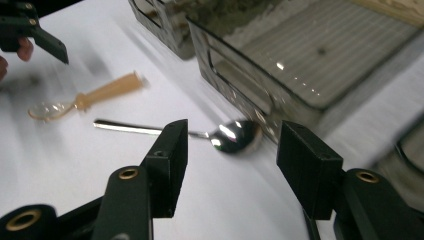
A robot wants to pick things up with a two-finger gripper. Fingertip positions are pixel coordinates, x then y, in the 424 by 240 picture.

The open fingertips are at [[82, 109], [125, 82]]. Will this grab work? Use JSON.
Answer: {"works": false, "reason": "too_narrow"}

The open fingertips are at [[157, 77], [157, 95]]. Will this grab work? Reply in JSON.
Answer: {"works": false, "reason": "misses"}

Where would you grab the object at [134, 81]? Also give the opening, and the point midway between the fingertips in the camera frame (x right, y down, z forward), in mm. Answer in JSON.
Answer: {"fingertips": [[99, 81], [109, 112]], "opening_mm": 59, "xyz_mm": [-129, -29, 262]}

